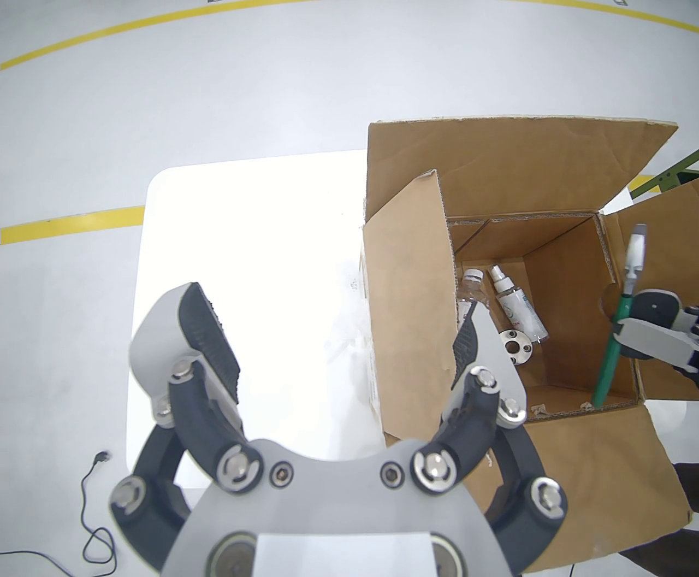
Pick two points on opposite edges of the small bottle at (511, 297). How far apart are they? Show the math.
True span ≈ 13.7 cm
Edge pixels: (493, 267), (538, 342)
Span in the image = √((538 - 493)² + (342 - 267)²) = 87 px
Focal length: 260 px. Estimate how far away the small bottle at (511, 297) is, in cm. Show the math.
Distance = focal length × true span / span in the image = 260 × 13.7 / 87 = 40.9 cm
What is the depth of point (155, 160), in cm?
122.6
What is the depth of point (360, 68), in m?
1.353
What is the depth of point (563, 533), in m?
0.198
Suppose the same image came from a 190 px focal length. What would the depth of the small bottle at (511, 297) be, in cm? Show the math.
Distance = focal length × true span / span in the image = 190 × 13.7 / 87 = 29.9 cm
